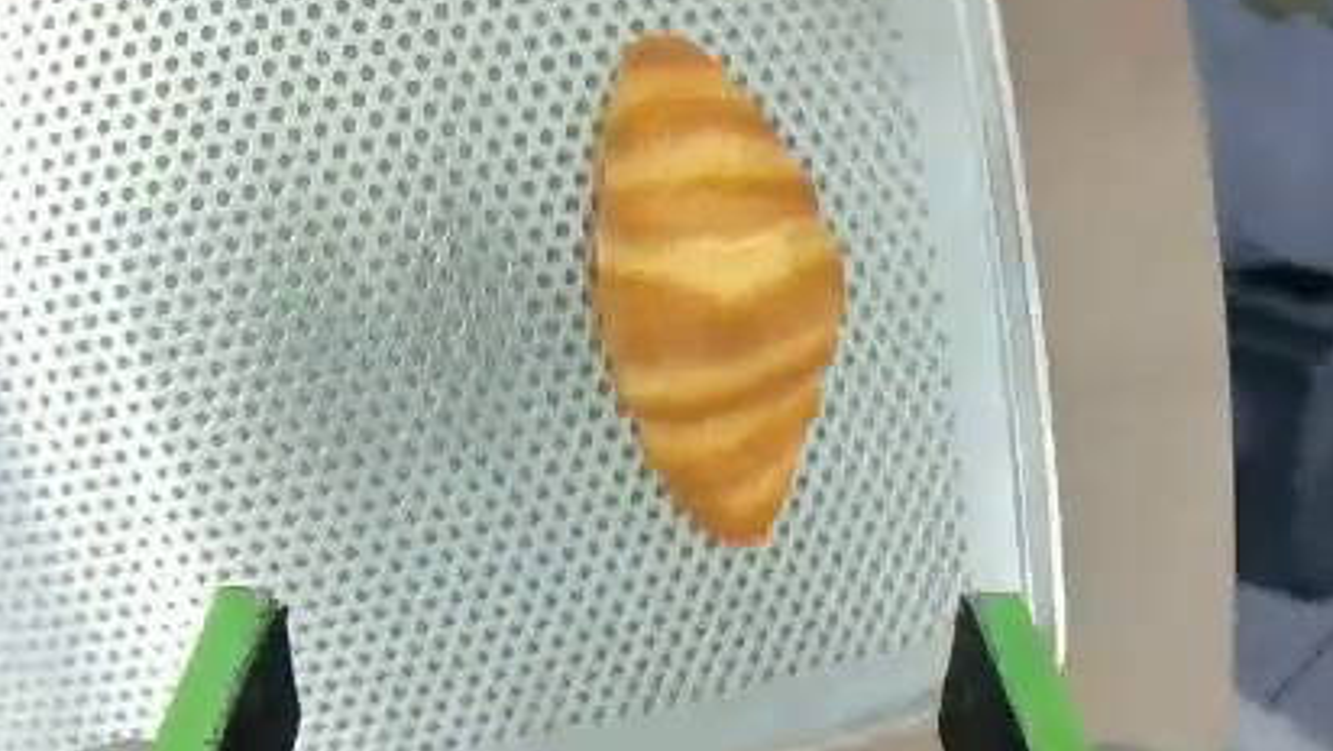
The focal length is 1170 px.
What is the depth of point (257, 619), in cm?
12.1
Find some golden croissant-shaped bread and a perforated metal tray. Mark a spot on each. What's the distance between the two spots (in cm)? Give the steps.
Golden croissant-shaped bread: at (713, 286), depth ≈ 30.5 cm
Perforated metal tray: at (72, 299), depth ≈ 32.9 cm
Offset in the image plane ≈ 19.1 cm
Depth offset = 32.9 − 30.5 = 2.4 cm
Distance = √(offset in the image plane² + depth offset²) = √(19.1² + 2.4²) = 19.3 cm
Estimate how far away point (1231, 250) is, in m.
1.365
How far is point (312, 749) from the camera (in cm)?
35.0
